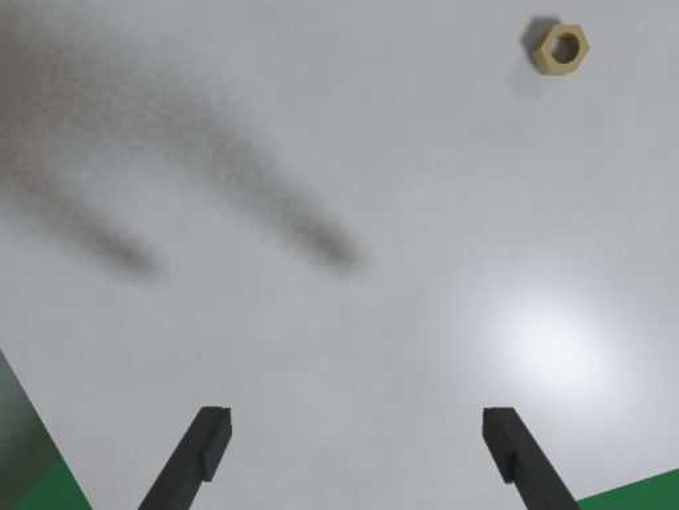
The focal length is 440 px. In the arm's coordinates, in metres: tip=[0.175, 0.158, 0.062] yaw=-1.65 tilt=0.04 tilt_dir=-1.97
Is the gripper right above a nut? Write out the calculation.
Nut: pixel (573, 49)
Going straight down, the gripper lands at: (348, 334)
Gap right in the image ≈ 0.087 m
Gap up in the image ≈ 0.115 m
Image right, in the arm's axes = (cos(yaw), sin(yaw)) = (cos(-1.65), sin(-1.65)) = (-0.079, -0.997)
Image up, in the arm's axes = (-sin(yaw), cos(yaw)) = (0.997, -0.079)
Move = gap right × image right + gap up × image up = 0.087 × (-0.079, -0.997) + 0.115 × (0.997, -0.079) = (0.108, -0.096) m
Target = tip + move = (0.175, 0.158) + (0.108, -0.096) = (0.283, 0.062) m
Length of the move = √(0.108² + (-0.096)²) = 0.144 m
Lined up (within 0.02 m)? 0.144 ≥ 0.02, so no
